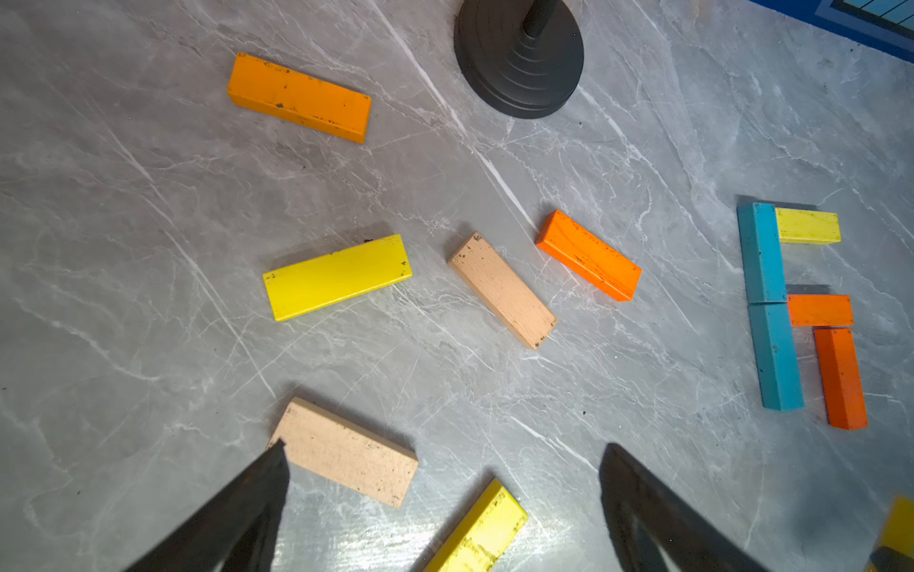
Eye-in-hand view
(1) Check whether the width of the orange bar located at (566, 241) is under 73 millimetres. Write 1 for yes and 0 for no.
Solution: 1
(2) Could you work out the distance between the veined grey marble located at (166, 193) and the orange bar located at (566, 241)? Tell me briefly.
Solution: roughly 276 millimetres
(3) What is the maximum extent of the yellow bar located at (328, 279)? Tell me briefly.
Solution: Looks like 89 millimetres.
